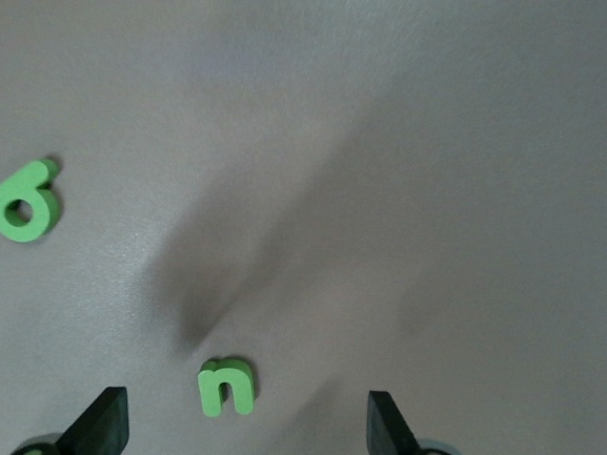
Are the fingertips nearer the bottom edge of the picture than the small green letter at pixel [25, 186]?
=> Yes.
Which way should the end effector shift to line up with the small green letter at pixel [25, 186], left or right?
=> Left.
